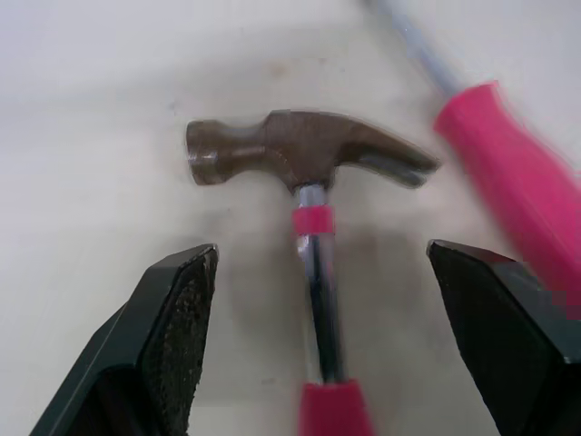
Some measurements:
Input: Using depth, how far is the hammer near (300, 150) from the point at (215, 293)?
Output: About 0.049 meters
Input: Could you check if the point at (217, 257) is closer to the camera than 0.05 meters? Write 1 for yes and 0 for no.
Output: 0
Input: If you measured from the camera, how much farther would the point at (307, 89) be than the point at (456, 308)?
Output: About 0.043 meters
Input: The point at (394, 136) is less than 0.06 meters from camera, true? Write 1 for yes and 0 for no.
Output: 0
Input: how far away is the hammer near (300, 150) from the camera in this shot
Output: About 0.104 meters
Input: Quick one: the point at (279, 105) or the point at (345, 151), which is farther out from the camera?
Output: The point at (279, 105)
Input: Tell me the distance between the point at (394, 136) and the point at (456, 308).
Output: About 0.052 meters
